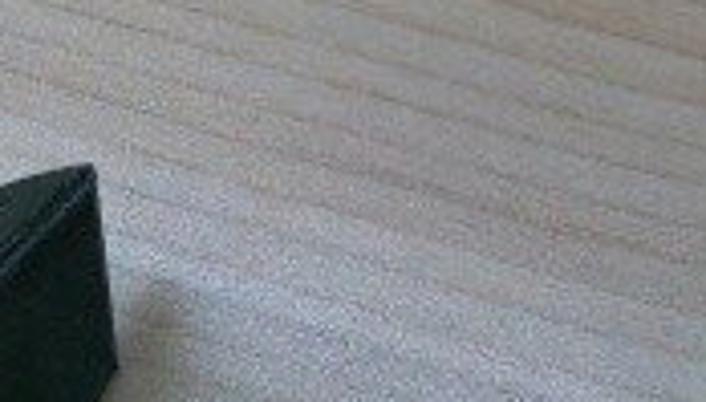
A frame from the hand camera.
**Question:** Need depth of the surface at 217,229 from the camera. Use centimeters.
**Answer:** about 11.0 cm

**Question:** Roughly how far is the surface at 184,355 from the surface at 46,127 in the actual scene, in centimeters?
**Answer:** about 3.6 cm

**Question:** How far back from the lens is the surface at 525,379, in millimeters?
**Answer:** about 100 mm

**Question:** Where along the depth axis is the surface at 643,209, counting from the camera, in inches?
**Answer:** about 4.2 in

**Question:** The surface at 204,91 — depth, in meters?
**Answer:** about 0.118 m

